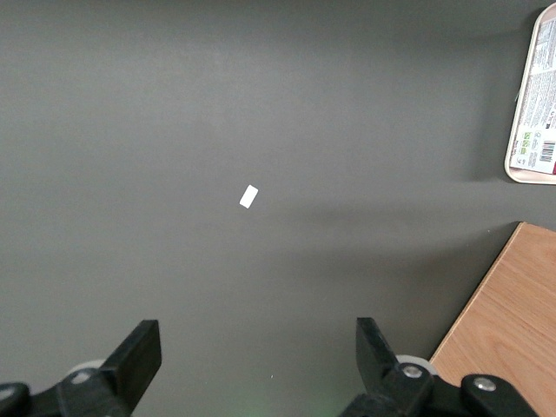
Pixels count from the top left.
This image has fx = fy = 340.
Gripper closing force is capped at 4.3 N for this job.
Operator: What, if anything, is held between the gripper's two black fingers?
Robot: Nothing
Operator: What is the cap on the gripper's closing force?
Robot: 4.3 N
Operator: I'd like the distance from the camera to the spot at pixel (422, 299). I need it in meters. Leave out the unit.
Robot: 0.620
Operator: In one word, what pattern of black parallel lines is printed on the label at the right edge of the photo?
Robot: Barcode
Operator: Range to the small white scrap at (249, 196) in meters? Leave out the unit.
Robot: 0.563
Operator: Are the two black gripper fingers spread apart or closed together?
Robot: Spread apart
